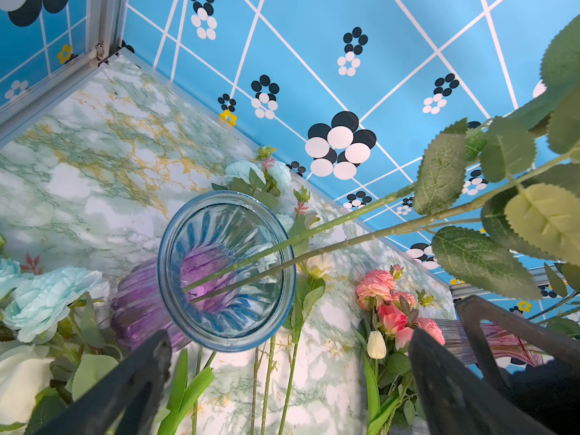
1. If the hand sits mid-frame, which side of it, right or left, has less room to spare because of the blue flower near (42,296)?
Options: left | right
left
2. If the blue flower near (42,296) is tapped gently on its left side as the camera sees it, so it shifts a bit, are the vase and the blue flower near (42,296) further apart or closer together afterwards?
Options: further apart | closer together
closer together
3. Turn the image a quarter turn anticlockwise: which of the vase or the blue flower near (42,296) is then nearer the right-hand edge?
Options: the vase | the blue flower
the blue flower
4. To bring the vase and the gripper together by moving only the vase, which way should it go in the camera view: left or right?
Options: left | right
right
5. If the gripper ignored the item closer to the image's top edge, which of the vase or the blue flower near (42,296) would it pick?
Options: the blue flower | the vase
the blue flower
